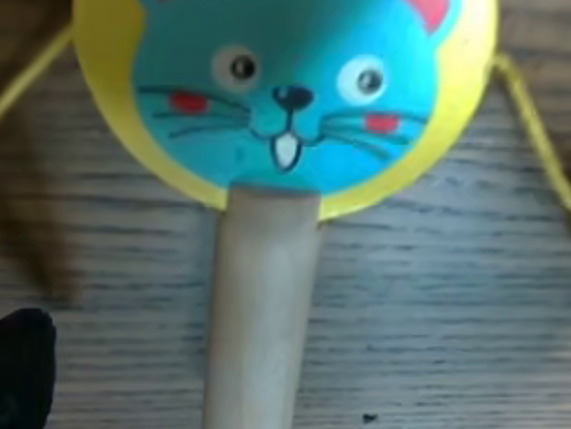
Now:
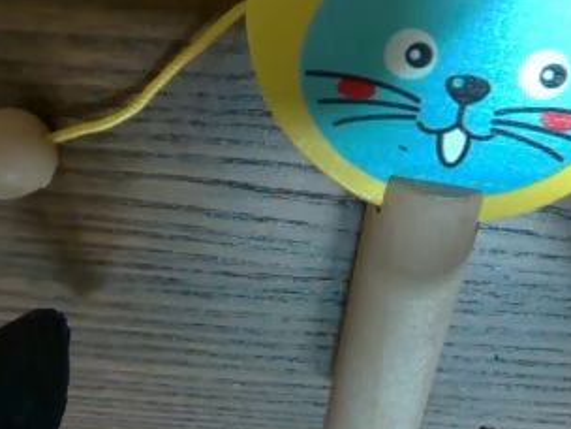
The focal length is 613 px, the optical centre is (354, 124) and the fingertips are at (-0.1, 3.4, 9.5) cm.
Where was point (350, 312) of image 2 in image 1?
[214, 315]
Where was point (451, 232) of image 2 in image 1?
[294, 232]
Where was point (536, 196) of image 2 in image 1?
[370, 193]
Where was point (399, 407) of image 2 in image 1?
[264, 403]
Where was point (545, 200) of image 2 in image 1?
[378, 196]
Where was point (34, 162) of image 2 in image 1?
out of view
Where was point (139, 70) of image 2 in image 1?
out of view
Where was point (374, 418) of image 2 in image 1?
[243, 416]
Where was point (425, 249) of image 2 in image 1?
[271, 250]
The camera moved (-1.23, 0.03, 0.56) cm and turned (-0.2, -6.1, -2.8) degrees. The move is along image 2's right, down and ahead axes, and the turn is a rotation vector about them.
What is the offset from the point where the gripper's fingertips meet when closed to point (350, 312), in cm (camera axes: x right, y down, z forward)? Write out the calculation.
Match in image 1: (214, 315)
Lens distortion: small
With the camera's turn undone = (214, 315) rotated by (0.2, 6.1, 2.8) degrees = (273, 304)
Shift in x = 273 - 350 = -77 px
Pixels from centre = 273 - 354 = -81 px
Depth = (focal length * move right - pixels from centre * move ahead) / shift = (613 * (-1.23) - (-81) * 0.56) / (-77) = (-753.99 - (-45.36)) / (-77) = -708.63 / (-77) = 9.2 cm
Right of the camera = (x - centre x) * depth / focal length = (350 - 354) * 9.2 / 613 = -0.1 cm
Down from the camera = (y - centre y) * depth / focal length = (312 - 124) * 9.2 / 613 = 2.8 cm
From the fingertips = (right, down, depth) - fingertips = (-0.1, 2.8, 9.2) - (-0.1, 3.4, 9.5) = (0.0, -0.6, -0.3) cm
Would the fingertips close on that exact spot? yes
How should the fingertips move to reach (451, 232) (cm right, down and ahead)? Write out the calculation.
Match in image 1: (294, 232)
Lens distortion: small
With the camera's turn undone = (294, 232) rotated by (0.2, 6.1, 2.8) degrees = (354, 228)
Shift in x = 354 - 451 = -97 px
Pixels from centre = 354 - 354 = 0 px
Depth = (focal length * move right - pixels from centre * move ahead) / shift = (613 * (-1.23) - 0 * 0.56) / (-97) = (-753.99 - 0) / (-97) = -753.99 / (-97) = 7.8 cm
Right of the camera = (x - centre x) * depth / focal length = (451 - 354) * 7.8 / 613 = 1.2 cm
Down from the camera = (y - centre y) * depth / focal length = (232 - 124) * 7.8 / 613 = 1.4 cm
From the fingertips = (right, down, depth) - fingertips = (1.2, 1.4, 7.8) - (-0.1, 3.4, 9.5) = (1.3, -2.0, -1.7) cm
Would the fingertips close on that exact spot? no
